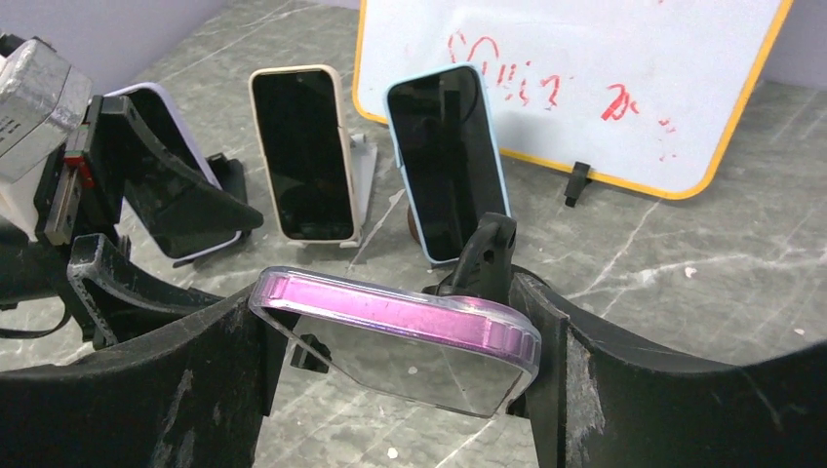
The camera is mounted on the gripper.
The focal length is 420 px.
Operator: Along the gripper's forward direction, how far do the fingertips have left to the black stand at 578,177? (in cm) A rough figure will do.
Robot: 19cm along the approach axis.
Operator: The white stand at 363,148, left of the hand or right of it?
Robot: Easy: left.
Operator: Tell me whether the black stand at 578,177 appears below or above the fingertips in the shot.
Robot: The black stand at 578,177 appears above the fingertips in the shot.
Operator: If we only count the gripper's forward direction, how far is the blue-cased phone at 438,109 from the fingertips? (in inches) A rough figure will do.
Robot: The blue-cased phone at 438,109 is 7in ahead.
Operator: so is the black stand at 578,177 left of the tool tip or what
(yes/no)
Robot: No.
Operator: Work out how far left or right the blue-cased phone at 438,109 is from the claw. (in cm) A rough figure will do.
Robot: Should be 2cm right.
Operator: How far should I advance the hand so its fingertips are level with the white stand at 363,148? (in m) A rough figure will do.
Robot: 0.28m.
